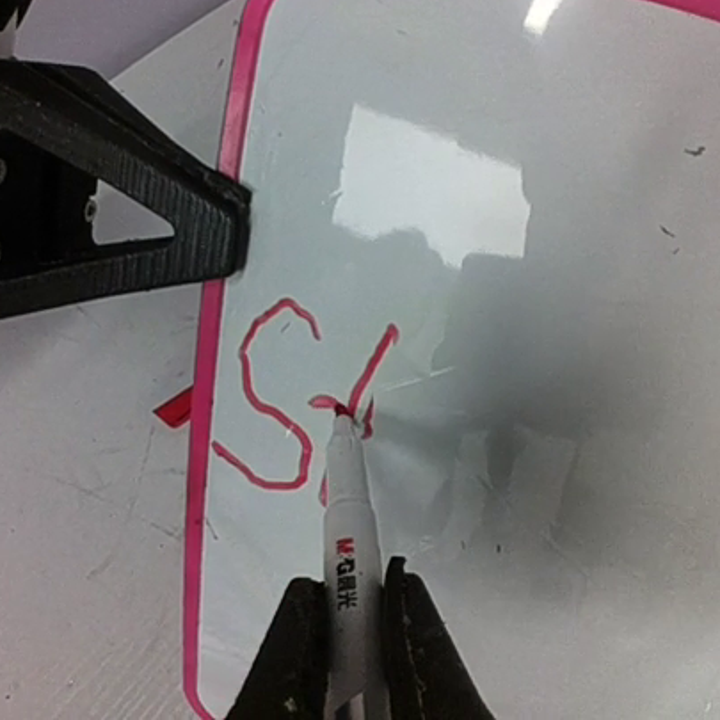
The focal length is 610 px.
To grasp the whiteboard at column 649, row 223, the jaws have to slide right.
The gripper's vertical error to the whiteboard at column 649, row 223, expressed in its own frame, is 1.9 in up.
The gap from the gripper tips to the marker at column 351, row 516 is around 0.6 in.
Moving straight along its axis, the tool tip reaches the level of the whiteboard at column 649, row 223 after 1.8 in.
